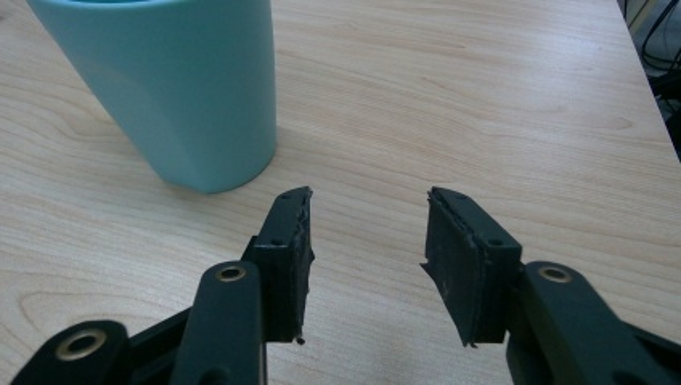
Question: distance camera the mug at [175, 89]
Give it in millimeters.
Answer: 129 millimeters.

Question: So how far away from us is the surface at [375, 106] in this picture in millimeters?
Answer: 232 millimeters.

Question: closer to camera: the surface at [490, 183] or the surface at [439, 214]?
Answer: The surface at [439, 214].

